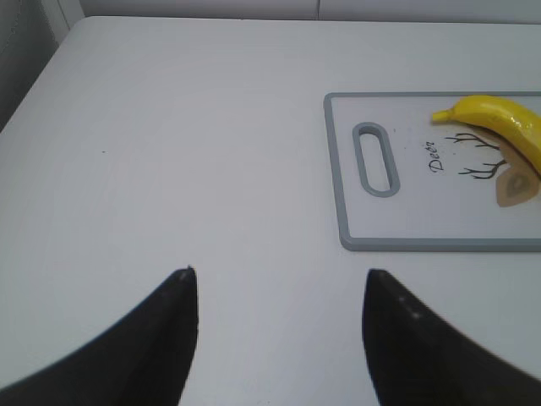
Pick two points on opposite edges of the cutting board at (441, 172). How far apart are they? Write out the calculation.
True size: about 18.0 cm
Edges: (332, 172), (505, 172)
Size in pixels = 505 - 332 = 173 px
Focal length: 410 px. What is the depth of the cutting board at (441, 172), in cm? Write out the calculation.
Depth = focal length * true size / size in pixels = 410 * 18.0 / 173 = 42.7 cm
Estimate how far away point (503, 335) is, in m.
0.338
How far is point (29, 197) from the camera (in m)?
0.428
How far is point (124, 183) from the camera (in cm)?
44.0
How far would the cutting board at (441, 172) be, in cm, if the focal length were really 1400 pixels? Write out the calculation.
Depth = focal length * true size / size in pixels = 1400 * 18.0 / 173 = 145.7 cm
